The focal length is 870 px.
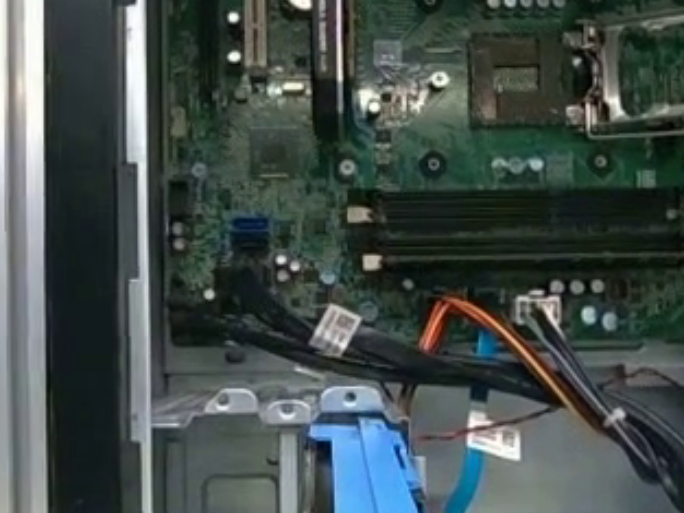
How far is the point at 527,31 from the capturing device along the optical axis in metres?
0.400

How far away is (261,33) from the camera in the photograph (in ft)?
1.258

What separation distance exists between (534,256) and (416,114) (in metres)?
0.083

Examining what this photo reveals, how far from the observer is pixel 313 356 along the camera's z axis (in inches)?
12.80

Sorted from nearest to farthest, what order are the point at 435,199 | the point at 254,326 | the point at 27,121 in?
the point at 254,326
the point at 435,199
the point at 27,121

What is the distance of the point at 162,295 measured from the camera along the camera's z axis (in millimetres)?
374

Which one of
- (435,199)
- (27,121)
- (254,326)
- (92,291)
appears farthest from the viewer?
(27,121)

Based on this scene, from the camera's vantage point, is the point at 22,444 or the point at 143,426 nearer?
the point at 143,426

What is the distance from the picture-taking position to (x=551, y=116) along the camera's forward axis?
1.292 feet

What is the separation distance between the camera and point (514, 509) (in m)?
0.399

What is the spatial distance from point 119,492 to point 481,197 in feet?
0.718

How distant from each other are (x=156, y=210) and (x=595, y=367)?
0.684 feet

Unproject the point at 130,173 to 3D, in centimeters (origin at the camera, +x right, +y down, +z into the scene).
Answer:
(-5.8, -2.3, 23.7)

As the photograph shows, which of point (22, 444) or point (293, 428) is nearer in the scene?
point (293, 428)

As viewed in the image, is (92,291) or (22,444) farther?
(22,444)

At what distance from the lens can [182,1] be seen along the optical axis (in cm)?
39.8

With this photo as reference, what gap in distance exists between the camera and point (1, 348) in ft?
1.315

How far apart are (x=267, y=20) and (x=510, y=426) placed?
20.6 cm

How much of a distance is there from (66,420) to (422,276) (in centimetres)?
19.5

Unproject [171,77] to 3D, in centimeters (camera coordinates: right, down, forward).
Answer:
(-7.7, -8.0, 39.4)

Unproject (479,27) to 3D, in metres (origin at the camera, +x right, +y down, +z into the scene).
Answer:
(0.062, -0.103, 0.400)

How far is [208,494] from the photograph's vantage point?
0.391 metres

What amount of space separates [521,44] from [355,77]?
7.6 cm
